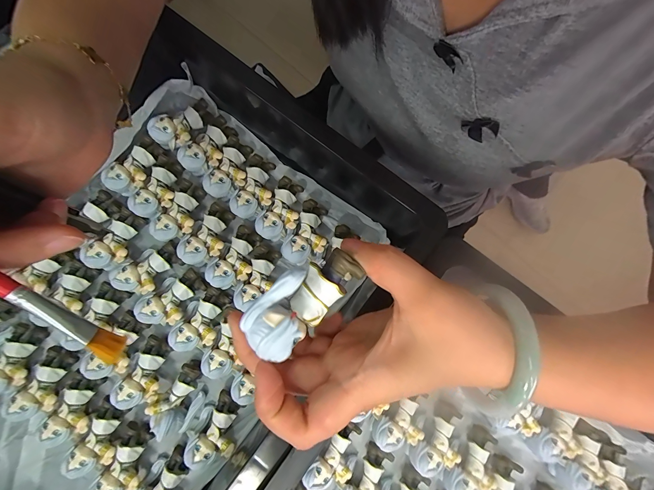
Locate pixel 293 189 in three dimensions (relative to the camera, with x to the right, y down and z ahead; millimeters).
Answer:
(-34, -56, 296)

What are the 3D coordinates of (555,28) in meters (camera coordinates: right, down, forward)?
(0.121, -0.114, 0.153)

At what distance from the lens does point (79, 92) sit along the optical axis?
0.124 meters

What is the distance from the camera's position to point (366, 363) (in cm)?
12.6

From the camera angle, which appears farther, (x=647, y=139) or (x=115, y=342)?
(x=647, y=139)

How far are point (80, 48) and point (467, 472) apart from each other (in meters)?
0.394

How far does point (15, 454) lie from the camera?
25.6 centimetres

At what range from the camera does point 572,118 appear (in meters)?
0.174

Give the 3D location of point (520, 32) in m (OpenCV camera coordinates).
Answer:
(0.113, -0.124, 0.169)

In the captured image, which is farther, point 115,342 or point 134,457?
point 134,457

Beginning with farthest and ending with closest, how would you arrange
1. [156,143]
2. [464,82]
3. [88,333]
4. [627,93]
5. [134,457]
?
[156,143], [134,457], [464,82], [627,93], [88,333]

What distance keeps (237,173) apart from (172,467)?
268mm

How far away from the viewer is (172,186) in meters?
0.294

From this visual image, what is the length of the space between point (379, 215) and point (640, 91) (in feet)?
0.640

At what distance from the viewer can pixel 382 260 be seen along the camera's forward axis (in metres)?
0.130

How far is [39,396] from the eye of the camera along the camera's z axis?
0.247 meters

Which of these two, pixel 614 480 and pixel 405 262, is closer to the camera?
pixel 405 262

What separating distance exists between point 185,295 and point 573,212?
157.2cm

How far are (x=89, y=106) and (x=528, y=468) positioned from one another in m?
0.426

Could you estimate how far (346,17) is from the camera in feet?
0.708

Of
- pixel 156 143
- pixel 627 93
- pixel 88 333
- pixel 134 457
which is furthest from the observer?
pixel 156 143

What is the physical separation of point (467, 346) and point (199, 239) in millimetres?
240

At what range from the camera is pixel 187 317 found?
27.7cm
